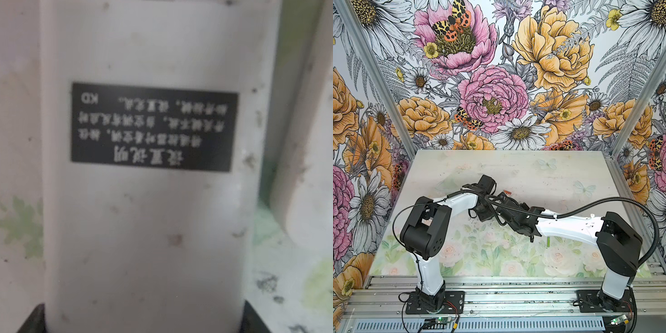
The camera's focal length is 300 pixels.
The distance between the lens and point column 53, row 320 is 81 mm.
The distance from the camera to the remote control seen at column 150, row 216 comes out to 74 mm.
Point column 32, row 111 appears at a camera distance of 91 mm.
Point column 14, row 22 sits 85 mm from the camera.
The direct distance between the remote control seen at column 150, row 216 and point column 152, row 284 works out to 17 mm.
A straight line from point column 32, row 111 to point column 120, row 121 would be 39 mm long.
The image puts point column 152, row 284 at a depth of 78 mm.
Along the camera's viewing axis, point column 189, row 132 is 70 mm out.
